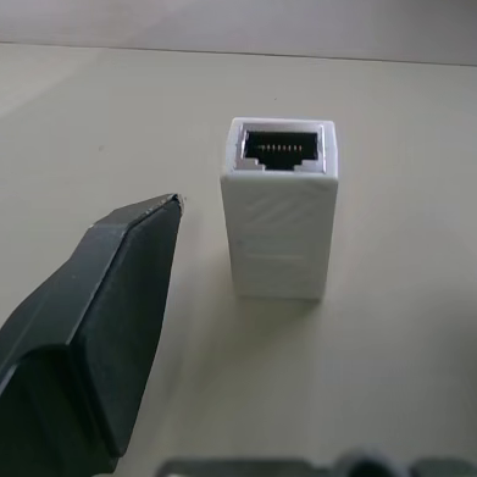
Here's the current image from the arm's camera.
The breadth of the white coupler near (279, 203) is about 2.1 cm.
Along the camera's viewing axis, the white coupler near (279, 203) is 8.9 cm out.
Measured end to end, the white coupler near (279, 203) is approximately 3.9 cm.
